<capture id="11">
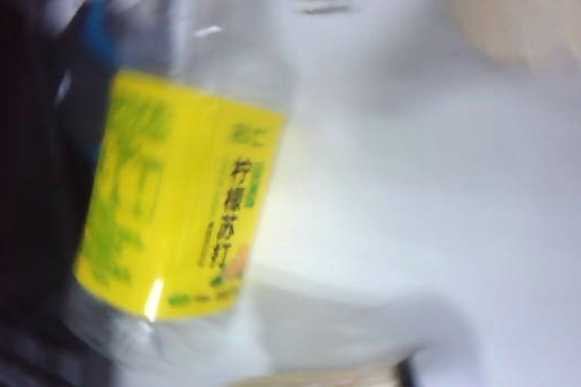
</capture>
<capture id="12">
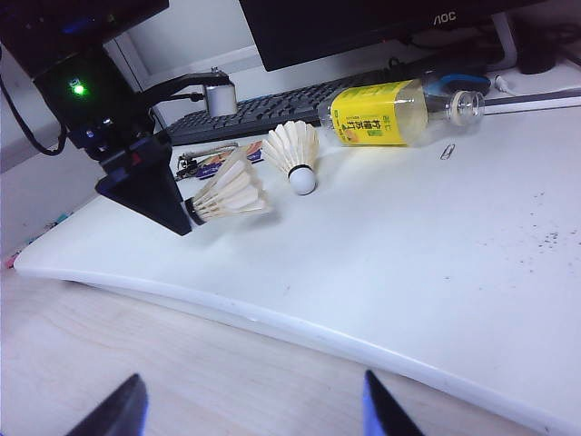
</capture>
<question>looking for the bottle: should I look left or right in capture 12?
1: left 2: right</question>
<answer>2</answer>
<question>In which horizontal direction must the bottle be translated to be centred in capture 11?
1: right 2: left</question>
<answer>1</answer>
